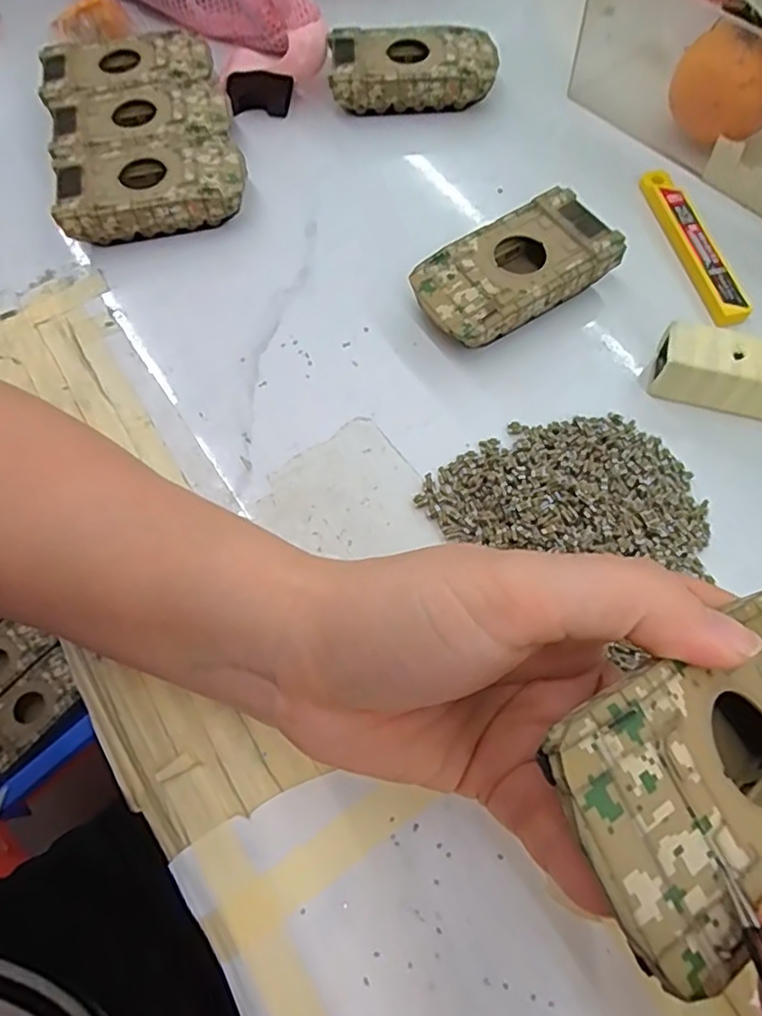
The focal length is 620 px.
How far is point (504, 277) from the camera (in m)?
0.29
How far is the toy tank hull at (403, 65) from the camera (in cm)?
37.0
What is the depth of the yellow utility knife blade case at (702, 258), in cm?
31.6
